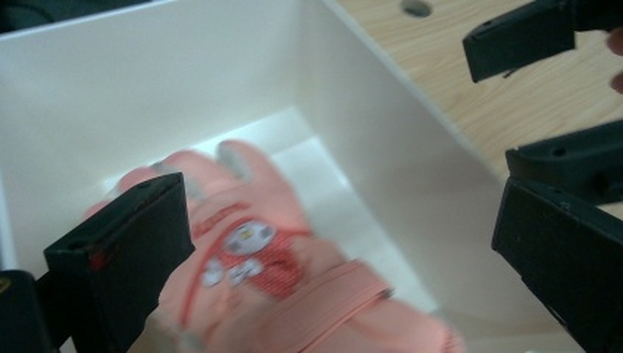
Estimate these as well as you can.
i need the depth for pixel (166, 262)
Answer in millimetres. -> roughly 78 millimetres
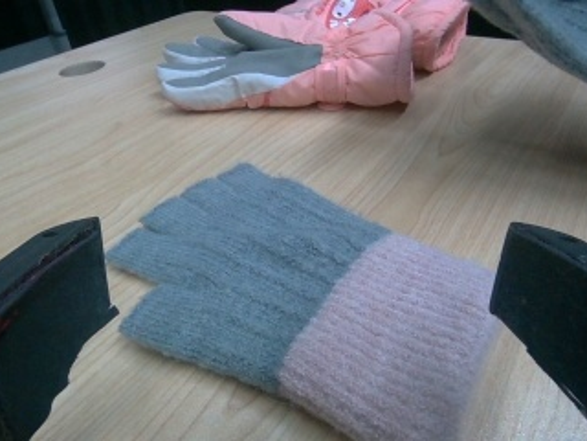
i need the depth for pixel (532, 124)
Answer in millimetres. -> roughly 269 millimetres
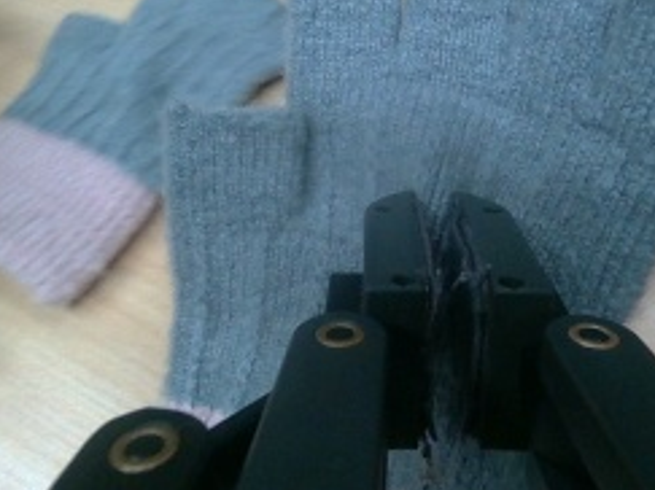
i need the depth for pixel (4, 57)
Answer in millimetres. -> roughly 277 millimetres
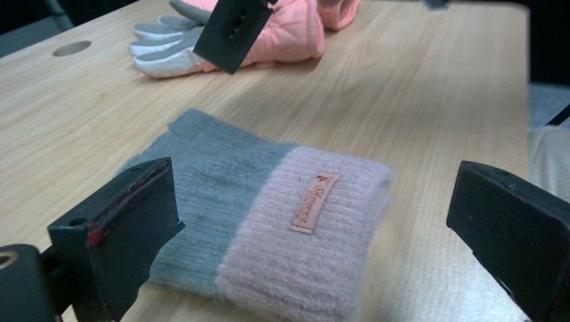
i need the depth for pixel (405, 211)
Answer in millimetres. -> roughly 153 millimetres
